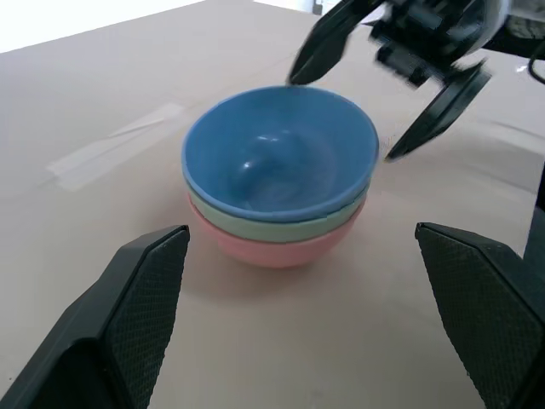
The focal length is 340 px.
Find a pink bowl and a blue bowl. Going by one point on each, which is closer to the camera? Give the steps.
Pink bowl: pixel (260, 253), depth ≈ 20.6 cm
Blue bowl: pixel (277, 153), depth ≈ 29.2 cm
Depths: 20.6 < 29.2
Closer: pink bowl
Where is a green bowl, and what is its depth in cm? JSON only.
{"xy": [249, 229], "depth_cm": 19.3}
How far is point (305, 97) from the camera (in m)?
0.262
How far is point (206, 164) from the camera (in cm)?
25.5
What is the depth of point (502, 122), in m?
0.422
